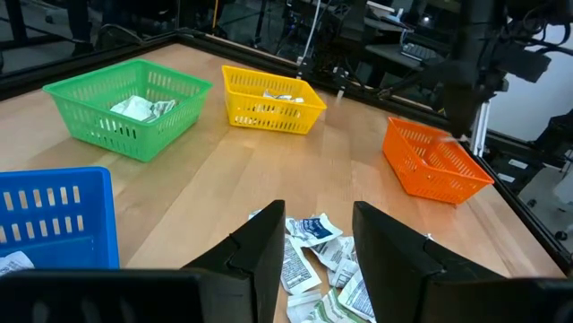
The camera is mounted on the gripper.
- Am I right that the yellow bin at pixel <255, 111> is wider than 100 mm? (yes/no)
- Yes.
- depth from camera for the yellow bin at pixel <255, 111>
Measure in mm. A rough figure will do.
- 421 mm.
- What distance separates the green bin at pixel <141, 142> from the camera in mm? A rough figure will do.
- 293 mm.
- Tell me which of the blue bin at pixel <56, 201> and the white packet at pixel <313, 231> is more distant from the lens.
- The white packet.
